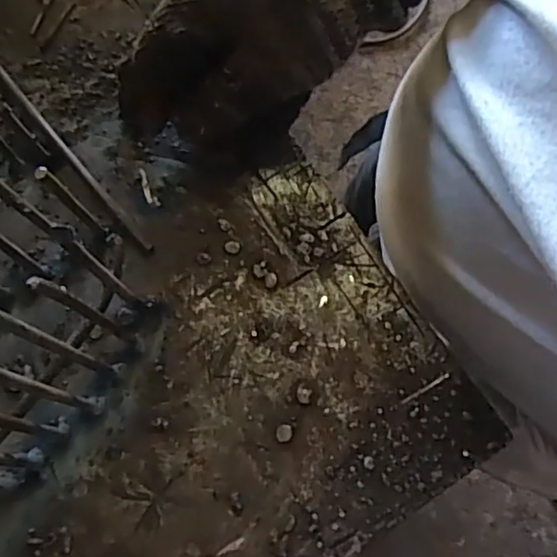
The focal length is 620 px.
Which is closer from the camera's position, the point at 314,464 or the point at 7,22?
the point at 314,464

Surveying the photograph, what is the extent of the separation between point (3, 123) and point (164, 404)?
0.632ft

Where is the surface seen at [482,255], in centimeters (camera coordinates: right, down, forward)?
(8.7, -1.0, 26.9)

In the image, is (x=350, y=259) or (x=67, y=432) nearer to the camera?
(x=67, y=432)

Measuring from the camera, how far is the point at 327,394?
1.035 ft

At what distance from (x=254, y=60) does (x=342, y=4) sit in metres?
0.05

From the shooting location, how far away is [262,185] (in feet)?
1.14

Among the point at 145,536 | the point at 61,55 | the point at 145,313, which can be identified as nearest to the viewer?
the point at 145,536

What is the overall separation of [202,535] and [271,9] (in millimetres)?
247

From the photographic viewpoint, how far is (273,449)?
306mm

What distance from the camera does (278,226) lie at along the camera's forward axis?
1.123 feet

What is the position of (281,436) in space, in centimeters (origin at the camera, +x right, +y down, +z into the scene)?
(0.1, 7.7, 30.6)

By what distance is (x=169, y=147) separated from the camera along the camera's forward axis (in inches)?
13.93

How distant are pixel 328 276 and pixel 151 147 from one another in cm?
12.7

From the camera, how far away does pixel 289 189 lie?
13.74 inches

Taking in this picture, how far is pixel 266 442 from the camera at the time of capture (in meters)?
0.31

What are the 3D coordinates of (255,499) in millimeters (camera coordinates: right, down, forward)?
(-11, 105, 298)

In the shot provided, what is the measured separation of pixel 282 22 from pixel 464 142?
10.1 centimetres

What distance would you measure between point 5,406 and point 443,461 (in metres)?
0.22

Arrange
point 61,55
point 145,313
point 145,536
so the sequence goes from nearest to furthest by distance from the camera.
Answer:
1. point 145,536
2. point 145,313
3. point 61,55

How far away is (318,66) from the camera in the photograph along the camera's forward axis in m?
0.30

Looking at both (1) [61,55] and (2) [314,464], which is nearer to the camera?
(2) [314,464]

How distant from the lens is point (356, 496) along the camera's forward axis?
299 mm
